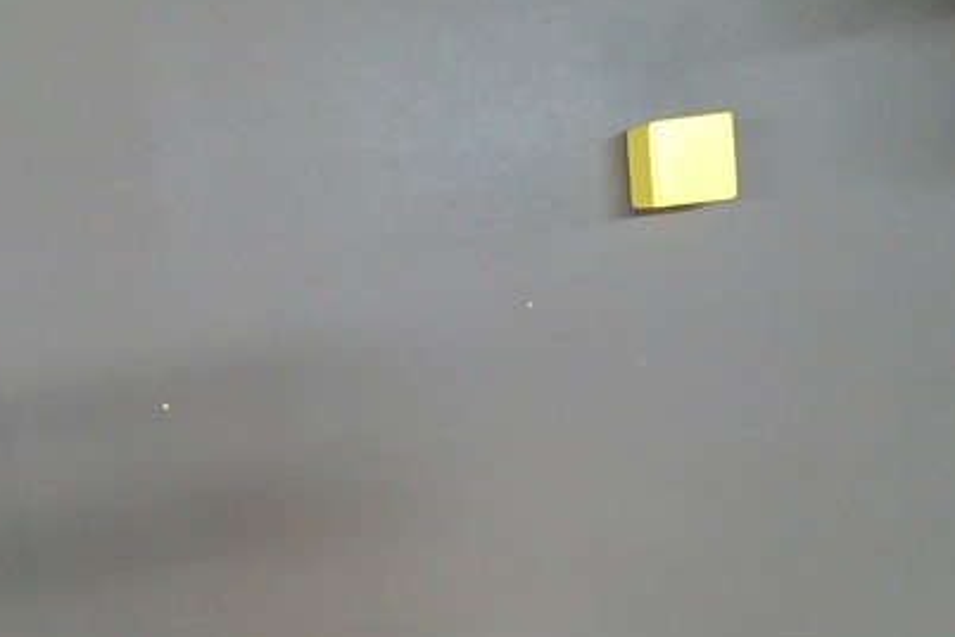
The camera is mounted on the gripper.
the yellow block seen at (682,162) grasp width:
6 centimetres
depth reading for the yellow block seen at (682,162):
53 centimetres
